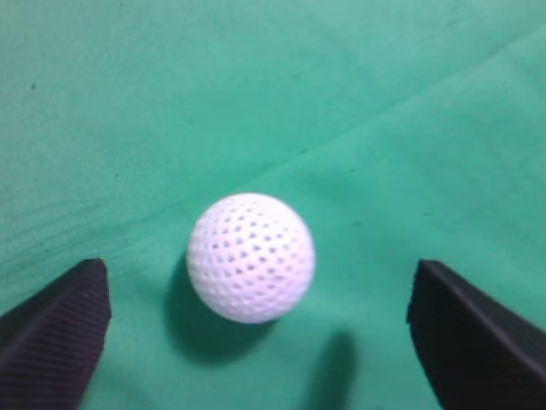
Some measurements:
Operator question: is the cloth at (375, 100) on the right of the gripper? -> yes
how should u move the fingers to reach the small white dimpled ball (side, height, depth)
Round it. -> The move is 0 cm to the left, 1 cm up and 1 cm forward.
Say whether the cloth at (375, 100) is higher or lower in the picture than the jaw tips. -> The cloth at (375, 100) is higher in the picture.
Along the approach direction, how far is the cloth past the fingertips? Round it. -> Roughly 7 cm.
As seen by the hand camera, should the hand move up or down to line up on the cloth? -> The answer is up.
